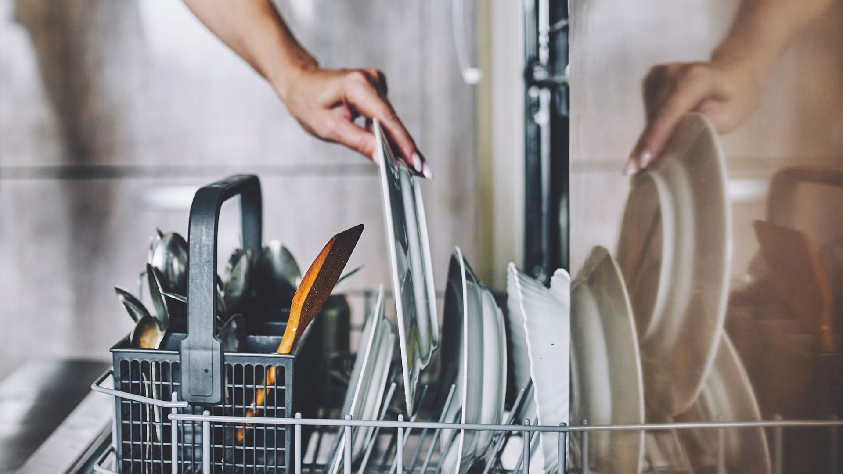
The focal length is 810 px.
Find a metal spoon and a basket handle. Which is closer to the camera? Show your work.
Metal spoon: at (149, 342), depth ≈ 68.7 cm
Basket handle: at (206, 282), depth ≈ 59.2 cm
Comparison: 59.2 < 68.7
Answer: basket handle
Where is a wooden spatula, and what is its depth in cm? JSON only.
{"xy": [311, 299], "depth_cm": 64.2}
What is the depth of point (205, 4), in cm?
102.3
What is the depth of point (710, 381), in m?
0.453
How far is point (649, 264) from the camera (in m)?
0.486
